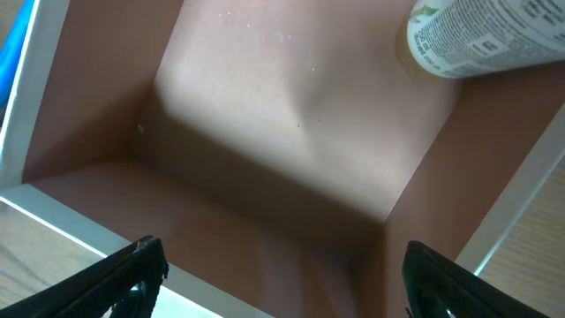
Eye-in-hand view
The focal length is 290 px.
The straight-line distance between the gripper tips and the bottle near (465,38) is 11.0 cm.
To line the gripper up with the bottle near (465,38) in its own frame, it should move 7.2 cm to the right and 6.7 cm up.
